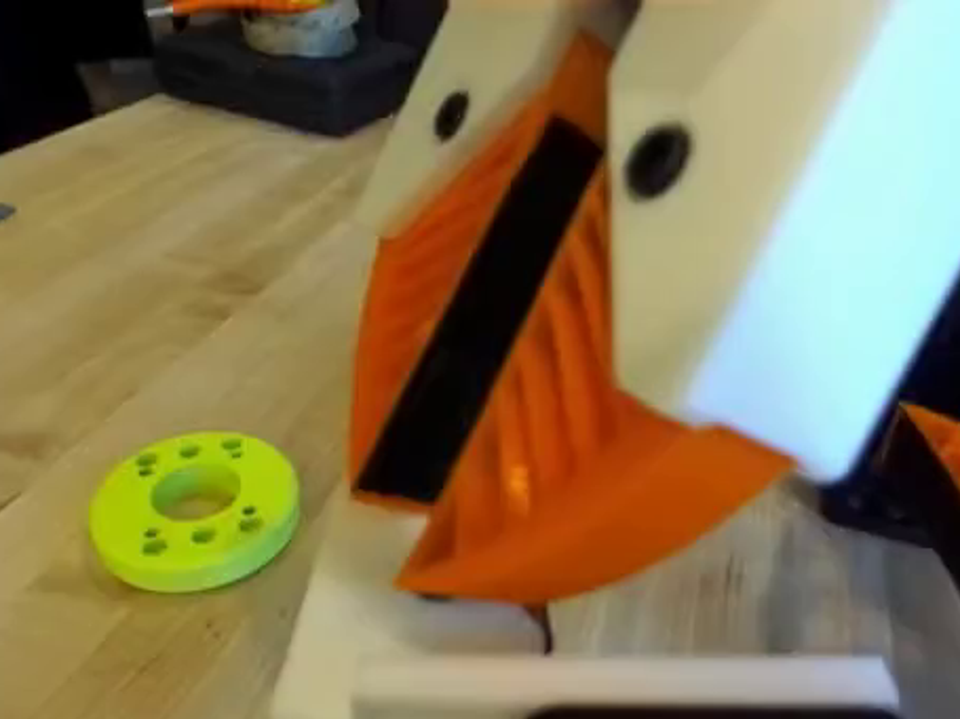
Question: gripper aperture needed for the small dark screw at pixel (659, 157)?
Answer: ~1.1 cm

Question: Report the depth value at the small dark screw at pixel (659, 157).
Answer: ~10.9 cm

